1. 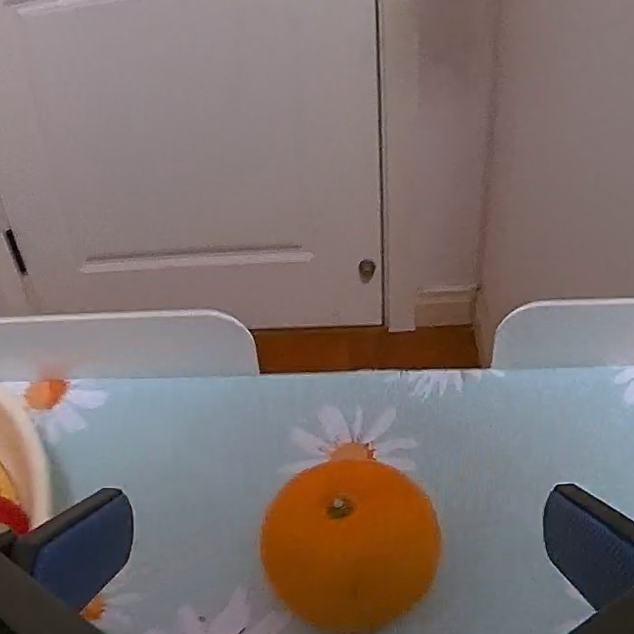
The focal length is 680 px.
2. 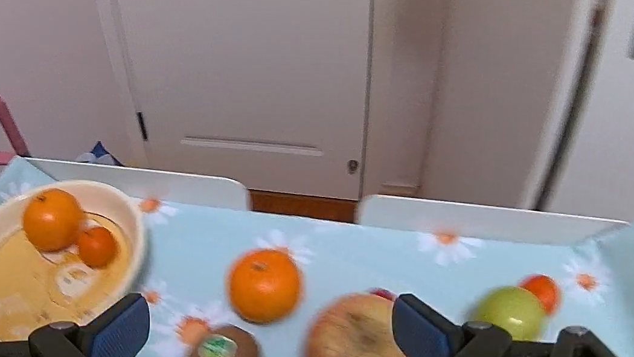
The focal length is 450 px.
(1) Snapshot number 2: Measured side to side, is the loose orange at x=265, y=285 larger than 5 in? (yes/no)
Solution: No
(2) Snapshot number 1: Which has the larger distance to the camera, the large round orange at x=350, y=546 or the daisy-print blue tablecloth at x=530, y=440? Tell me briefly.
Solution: The daisy-print blue tablecloth is further away.
